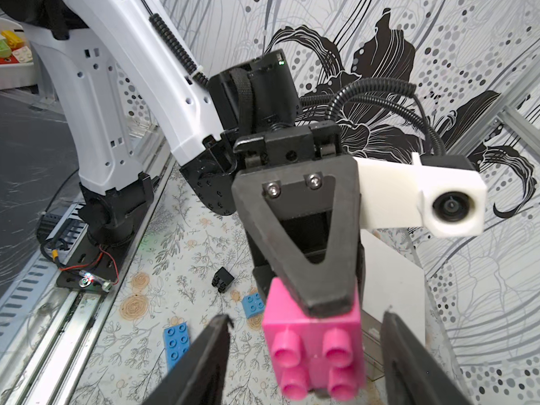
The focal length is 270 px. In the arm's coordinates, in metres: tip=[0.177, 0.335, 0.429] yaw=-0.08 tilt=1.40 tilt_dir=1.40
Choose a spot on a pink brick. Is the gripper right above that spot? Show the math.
Pink brick: pixel (316, 350)
Spot straight below the gripper: (307, 328)
Offset right in the image ≈ 0.001 m
Offset up in the image ≈ -0.008 m
Image right, in the arm's axes = (cos(yaw), sin(yaw)) = (cos(-0.08), sin(-0.08)) = (0.997, -0.080)
Image up, in the arm's axes = (-sin(yaw), cos(yaw)) = (0.080, 0.997)
Move = offset right × image right + offset up × image up = 0.001 × (0.997, -0.080) + (-0.008) × (0.080, 0.997) = (0.000, -0.008) m
Target = tip + move = (0.177, 0.335) + (0.000, -0.008) = (0.177, 0.327) m
Distance to move = √(0.000² + (-0.008)²) = 0.008 m
Lined up (within 0.02 m)? 0.008 < 0.02, so yes
